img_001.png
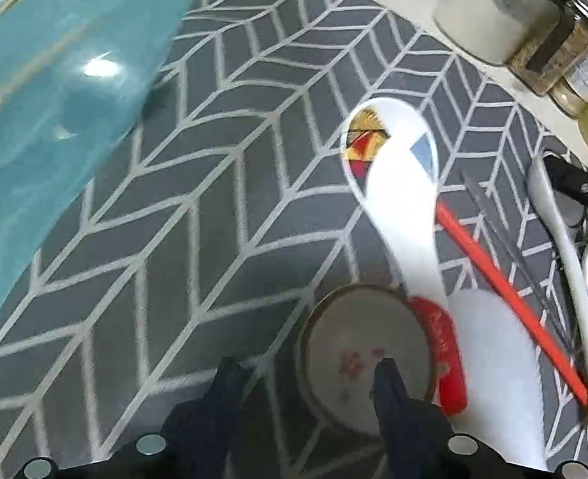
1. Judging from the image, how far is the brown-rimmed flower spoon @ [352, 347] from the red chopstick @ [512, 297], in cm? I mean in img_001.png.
about 9.1 cm
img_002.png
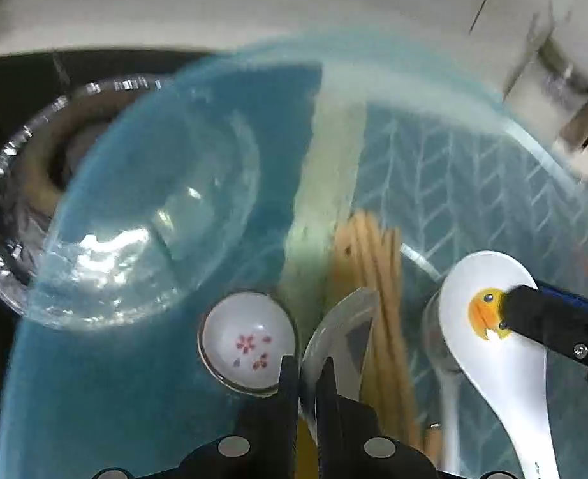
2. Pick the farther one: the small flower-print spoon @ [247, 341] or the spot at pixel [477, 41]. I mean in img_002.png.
the spot at pixel [477, 41]
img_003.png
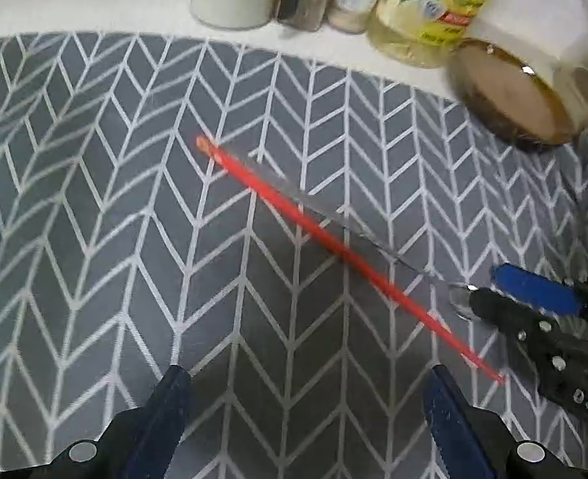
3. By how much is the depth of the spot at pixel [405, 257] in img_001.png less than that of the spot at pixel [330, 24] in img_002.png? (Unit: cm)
23.3 cm
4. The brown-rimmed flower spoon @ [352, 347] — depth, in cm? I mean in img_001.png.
about 13.0 cm
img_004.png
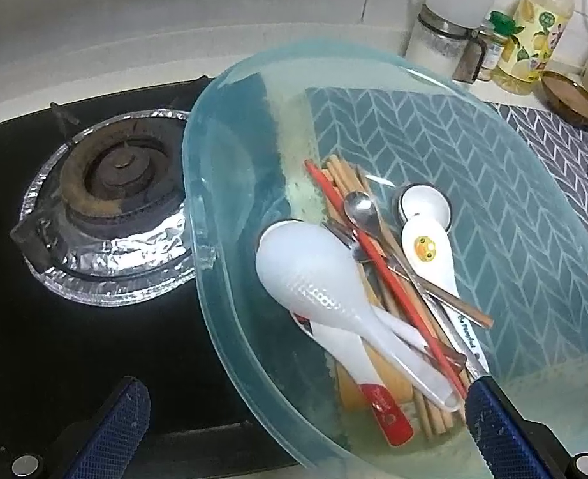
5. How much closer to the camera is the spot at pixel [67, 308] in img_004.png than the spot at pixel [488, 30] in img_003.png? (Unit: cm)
9.6 cm
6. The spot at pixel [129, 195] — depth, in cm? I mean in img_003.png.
about 20.3 cm
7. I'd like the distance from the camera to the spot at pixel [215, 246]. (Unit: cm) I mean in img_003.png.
about 20.3 cm
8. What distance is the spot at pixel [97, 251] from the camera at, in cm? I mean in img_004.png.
about 28.7 cm
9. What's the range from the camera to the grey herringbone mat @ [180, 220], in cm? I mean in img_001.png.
about 13.9 cm
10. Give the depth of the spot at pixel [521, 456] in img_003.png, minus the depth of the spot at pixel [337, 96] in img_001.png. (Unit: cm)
-12.6 cm
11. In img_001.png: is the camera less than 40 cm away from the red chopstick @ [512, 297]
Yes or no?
yes
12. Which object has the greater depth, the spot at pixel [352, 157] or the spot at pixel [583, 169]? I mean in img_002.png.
the spot at pixel [583, 169]
